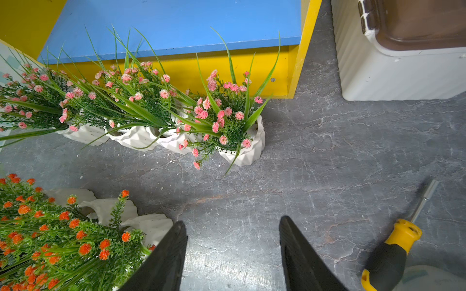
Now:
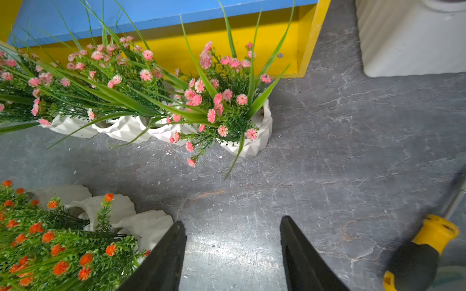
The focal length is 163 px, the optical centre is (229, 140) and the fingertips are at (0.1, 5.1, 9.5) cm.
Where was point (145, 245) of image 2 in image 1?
[149, 242]
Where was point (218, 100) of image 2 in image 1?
[221, 115]
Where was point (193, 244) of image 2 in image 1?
[191, 246]
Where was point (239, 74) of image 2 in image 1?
[237, 95]
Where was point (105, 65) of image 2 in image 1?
[129, 84]
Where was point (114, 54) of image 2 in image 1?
[136, 75]
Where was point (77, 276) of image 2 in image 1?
[98, 256]
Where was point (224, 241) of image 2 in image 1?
[220, 243]
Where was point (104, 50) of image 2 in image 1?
[130, 72]
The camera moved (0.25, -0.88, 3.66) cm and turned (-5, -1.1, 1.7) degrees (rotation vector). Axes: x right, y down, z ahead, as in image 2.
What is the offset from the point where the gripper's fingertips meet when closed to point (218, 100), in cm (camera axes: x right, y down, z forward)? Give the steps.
In image 1: (221, 115)
Lens distortion: small
With the camera's turn undone = (221, 115) rotated by (5, 1.1, -1.7) degrees = (223, 100)
Parallax in x = 223 − 218 = 5 px, too small to triangulate
Estimated depth ≈ 13.9 cm
Right of the camera ≈ -0.9 cm
Down from the camera ≈ -3.2 cm
From the fingertips = (right, down, depth) − fingertips = (-0.9, -3.2, 13.9) − (0.1, 5.1, 9.5) = (-1.0, -8.3, 4.4) cm
If I closed now, would that point be between the fingertips? no
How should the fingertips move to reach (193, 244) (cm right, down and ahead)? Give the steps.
In image 1: (191, 246)
Lens distortion: small
With the camera's turn undone = (191, 246) rotated by (5, 1.1, -1.7) degrees = (199, 227)
Parallax in y = 227 − 244 = -17 px
Pixels from centre = 227 − 140 = 87 px
Depth = (focal length × move down − pixels from centre × move ahead) ÷ parallax = (163 × (-0.88) − 87 × 3.66) ÷ (-17) = (-143.44 − 318.42) ÷ (-17) = -461.86 ÷ (-17) = 27.2 cm
Right of the camera ≈ -6.0 cm
Down from the camera ≈ 16.2 cm
From the fingertips = (right, down, depth) − fingertips = (-6.0, 16.2, 27.2) − (0.1, 5.1, 9.5) = (-6.1, 11.1, 17.7) cm
If I closed now, would that point be between the fingertips? no
